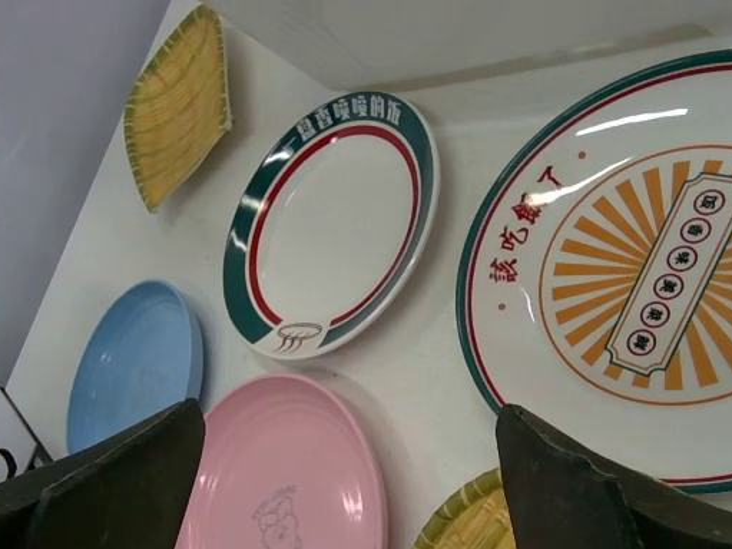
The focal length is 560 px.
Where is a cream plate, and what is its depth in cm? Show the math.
Position in the image: (333, 221)
Endpoints: (267, 354), (395, 98)
Size in pixels = √((395 − 267)² + (354 − 98)²) = 286 px
Actual size ≈ 19.5 cm
Distance from the camera = focal length × actual size ÷ size in pixels = 560 × 19.5 ÷ 286 = 38.2 cm
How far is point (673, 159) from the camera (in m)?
0.265
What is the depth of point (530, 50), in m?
0.322
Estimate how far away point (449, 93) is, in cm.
37.4
